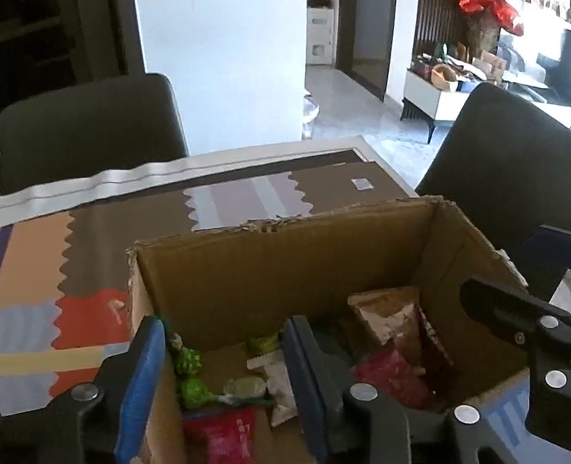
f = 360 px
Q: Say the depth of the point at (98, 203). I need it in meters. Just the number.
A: 0.46
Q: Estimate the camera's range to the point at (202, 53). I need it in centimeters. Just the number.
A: 112
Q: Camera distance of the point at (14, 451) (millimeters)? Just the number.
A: 52
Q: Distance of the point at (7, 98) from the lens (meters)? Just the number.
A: 2.31
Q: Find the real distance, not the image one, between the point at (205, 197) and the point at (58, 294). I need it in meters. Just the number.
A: 0.24
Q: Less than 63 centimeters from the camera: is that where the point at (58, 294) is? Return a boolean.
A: true
